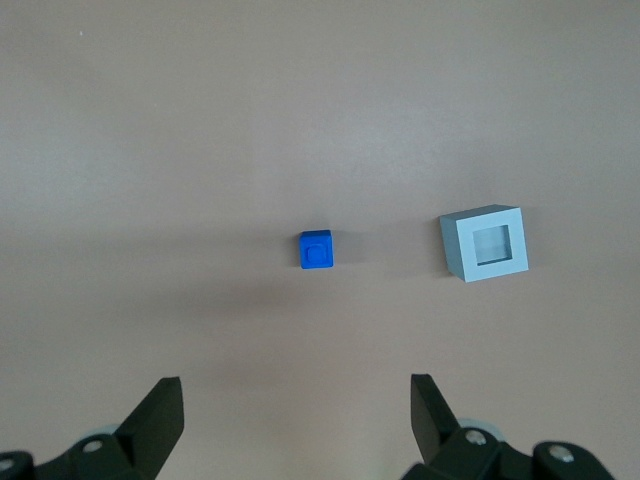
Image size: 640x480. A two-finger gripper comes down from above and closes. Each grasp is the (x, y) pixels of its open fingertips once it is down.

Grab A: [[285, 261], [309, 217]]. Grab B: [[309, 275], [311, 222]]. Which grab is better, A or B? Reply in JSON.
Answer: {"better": "B", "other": "slips"}

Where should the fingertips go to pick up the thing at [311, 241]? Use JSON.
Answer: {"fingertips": [[294, 250], [339, 248]]}

